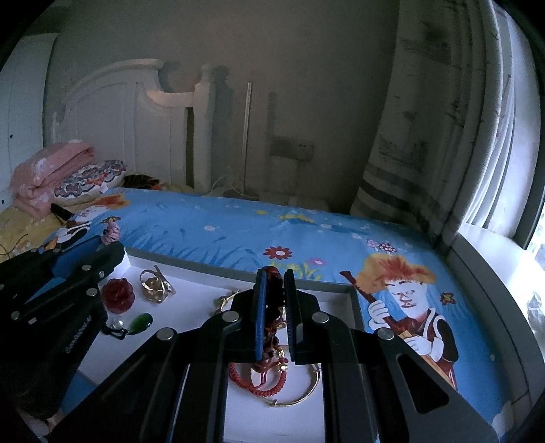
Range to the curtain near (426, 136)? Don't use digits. four hundred forty-three millimetres
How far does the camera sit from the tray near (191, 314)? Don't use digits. one hundred ninety-seven millimetres
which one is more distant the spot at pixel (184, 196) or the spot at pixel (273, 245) the spot at pixel (184, 196)
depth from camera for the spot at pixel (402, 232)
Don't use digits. four hundred nineteen millimetres
